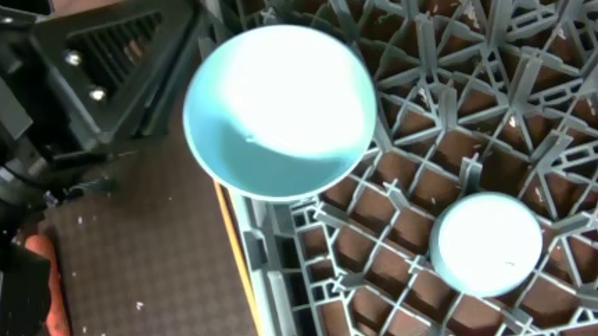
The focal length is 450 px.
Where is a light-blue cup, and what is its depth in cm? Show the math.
Position in the image: (280, 106)
Edge pixels: (215, 177), (346, 47)
Apparent size = sqrt((346 - 215)^2 + (177 - 47)^2) = 185 px
Real size ≈ 11.8 cm
Distance = focal length * real size / apparent size = 450 * 11.8 / 185 = 28.7 cm
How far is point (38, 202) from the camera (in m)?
0.260
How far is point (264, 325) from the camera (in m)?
0.315
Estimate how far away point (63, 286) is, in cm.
50.1
